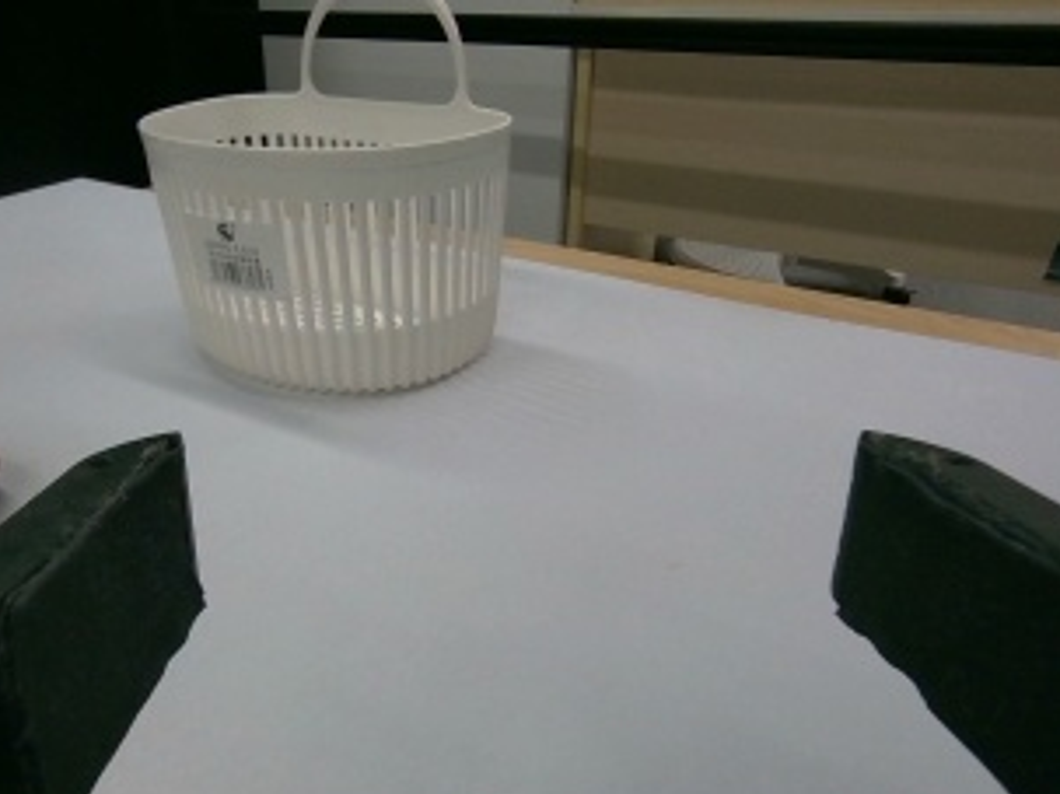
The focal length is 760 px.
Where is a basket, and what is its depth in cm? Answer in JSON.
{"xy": [330, 194], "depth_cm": 27.1}
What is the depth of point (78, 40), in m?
1.43
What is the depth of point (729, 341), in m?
0.36
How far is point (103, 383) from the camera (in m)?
0.33
